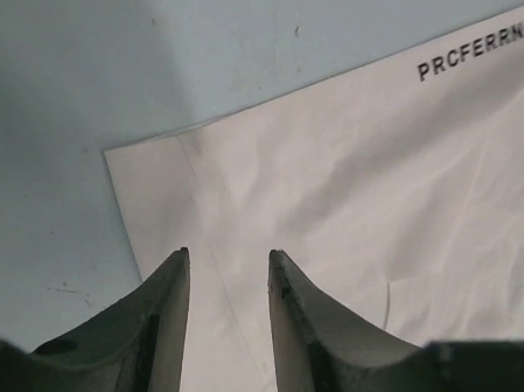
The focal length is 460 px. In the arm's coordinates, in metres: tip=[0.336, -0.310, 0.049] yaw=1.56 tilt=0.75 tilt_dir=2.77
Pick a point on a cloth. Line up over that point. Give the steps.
Cloth: at (427, 180)
Where the gripper would land: (197, 229)
Error right in the image ≈ 0.113 m
Error up in the image ≈ 0.015 m
Image right, in the arm's axes = (cos(yaw), sin(yaw)) = (cos(1.56), sin(1.56)) = (0.011, 1.000)
Image up, in the arm's axes = (-sin(yaw), cos(yaw)) = (-1.000, 0.011)
Move = error right · image right + error up · image up = 0.113 · (0.011, 1.000) + 0.015 · (-1.000, 0.011) = (-0.014, 0.113) m
Target = tip + move = (0.336, -0.310) + (-0.014, 0.113) = (0.322, -0.197) m
Distance to move = √((-0.014)² + 0.113²) = 0.114 m
Lined up already (within 0.02 m)? 0.114 ≥ 0.02, so no
